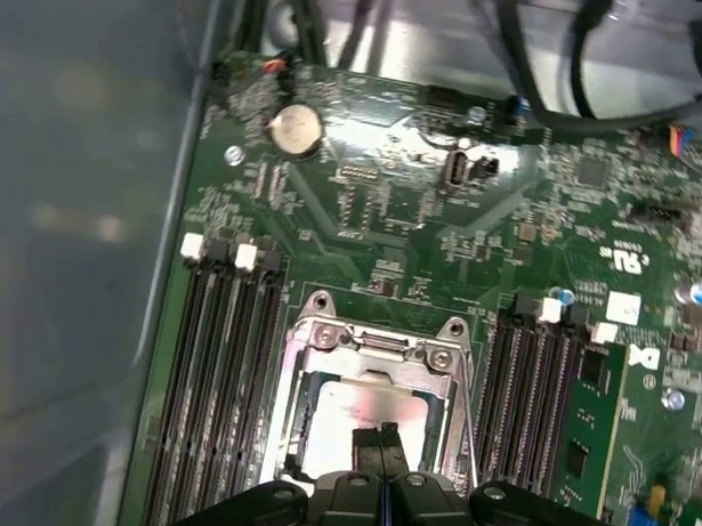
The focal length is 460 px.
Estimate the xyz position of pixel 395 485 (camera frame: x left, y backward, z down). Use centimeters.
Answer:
(-1.1, -11.0, 5.4)

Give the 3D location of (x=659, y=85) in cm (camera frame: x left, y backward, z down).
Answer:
(-13.8, -20.1, -8.0)

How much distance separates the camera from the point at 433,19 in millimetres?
203

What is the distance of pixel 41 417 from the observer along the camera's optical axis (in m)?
0.12

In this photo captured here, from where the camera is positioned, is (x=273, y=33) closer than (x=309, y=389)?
No

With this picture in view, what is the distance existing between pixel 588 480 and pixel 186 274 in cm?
16.7

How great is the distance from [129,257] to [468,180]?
0.433 feet

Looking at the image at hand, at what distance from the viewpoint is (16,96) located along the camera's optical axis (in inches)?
3.67

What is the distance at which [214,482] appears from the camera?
0.18 metres

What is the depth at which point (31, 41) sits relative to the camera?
95 mm

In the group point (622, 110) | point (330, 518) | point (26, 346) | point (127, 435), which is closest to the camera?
point (330, 518)

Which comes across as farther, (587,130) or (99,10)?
(587,130)

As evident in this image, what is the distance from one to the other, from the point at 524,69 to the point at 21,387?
0.569ft

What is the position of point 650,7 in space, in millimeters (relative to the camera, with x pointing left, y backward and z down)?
(-134, -201, -114)

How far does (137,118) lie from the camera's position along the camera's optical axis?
0.14 metres

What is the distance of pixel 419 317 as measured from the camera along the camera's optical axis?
0.603 feet

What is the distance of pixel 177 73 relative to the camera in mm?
163

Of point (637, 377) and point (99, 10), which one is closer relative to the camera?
point (99, 10)

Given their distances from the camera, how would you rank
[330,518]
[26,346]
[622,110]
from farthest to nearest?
[622,110] → [26,346] → [330,518]

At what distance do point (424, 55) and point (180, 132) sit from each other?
11.1cm

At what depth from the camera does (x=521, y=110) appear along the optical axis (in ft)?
0.56

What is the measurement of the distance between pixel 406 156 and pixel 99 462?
166 millimetres

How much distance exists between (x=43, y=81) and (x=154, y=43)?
0.175ft
